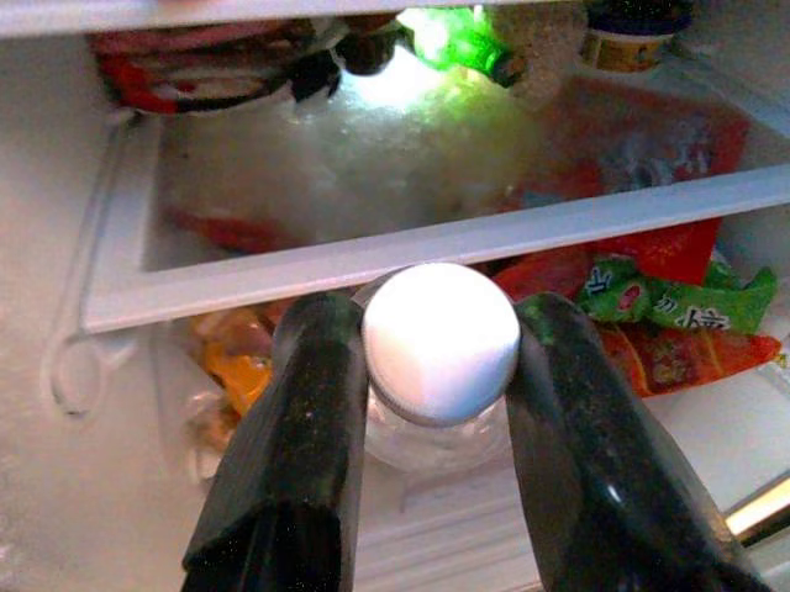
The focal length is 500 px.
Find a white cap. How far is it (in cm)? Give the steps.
Pixel: (440, 326)
Opposite edges: (441, 264), (441, 424)
Apparent span = 424 - 264 = 160 px
Real span ≈ 3.0 cm
Distance from the camera = focal length * real span / apparent span = 500 * 3.0 / 160 = 9.4 cm
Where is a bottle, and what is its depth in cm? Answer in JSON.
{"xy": [448, 37], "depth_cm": 48.8}
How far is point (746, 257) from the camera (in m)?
0.496
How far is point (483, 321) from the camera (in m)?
0.090
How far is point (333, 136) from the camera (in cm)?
47.0
